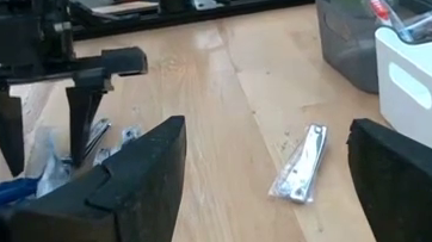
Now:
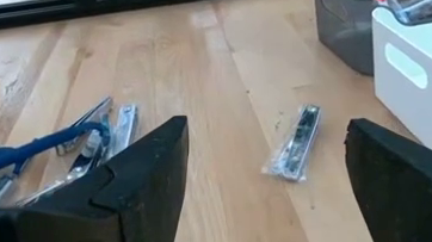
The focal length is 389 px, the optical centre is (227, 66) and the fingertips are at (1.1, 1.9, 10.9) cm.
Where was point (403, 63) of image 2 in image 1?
[407, 83]
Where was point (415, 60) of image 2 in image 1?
[419, 79]
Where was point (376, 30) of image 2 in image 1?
[379, 50]
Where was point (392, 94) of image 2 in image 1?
[396, 113]
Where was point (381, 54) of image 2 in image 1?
[385, 73]
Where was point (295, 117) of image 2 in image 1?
[301, 138]
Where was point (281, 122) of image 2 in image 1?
[287, 143]
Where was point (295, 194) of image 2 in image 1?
[302, 216]
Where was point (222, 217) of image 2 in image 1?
[230, 240]
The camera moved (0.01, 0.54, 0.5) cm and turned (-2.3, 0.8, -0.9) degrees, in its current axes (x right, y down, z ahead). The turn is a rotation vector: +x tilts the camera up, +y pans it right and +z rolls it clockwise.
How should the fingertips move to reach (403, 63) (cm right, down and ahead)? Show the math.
Match in image 1: (407, 83)
Lens distortion: small
With the camera's turn undone = (407, 83) rotated by (2.3, -0.8, 0.9) degrees = (400, 70)
Parallax in y = 70 - 63 = 7 px, too small to triangulate
Depth: about 32.5 cm
Right of the camera = (x - centre x) * depth / focal length = (403 - 227) * 32.5 / 389 = 14.7 cm
Down from the camera = (y - centre y) * depth / focal length = (63 - 66) * 32.5 / 389 = -0.3 cm
From the fingertips = (right, down, depth) - fingertips = (14.7, -0.3, 32.5) - (1.1, 1.9, 10.9) = (13.6, -2.2, 21.6) cm
Between the fingers? no
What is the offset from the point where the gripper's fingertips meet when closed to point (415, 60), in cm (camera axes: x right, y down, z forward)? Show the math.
Match in image 1: (419, 79)
Lens distortion: small
With the camera's turn undone = (419, 79) rotated by (2.3, -0.8, 0.9) degrees = (412, 66)
Parallax in y = 66 - 60 = 6 px, too small to triangulate
Depth: about 28.5 cm
Right of the camera = (x - centre x) * depth / focal length = (415 - 227) * 28.5 / 389 = 13.8 cm
Down from the camera = (y - centre y) * depth / focal length = (60 - 66) * 28.5 / 389 = -0.4 cm
From the fingertips = (right, down, depth) - fingertips = (13.8, -0.4, 28.5) - (1.1, 1.9, 10.9) = (12.7, -2.3, 17.6) cm
Between the fingers? no
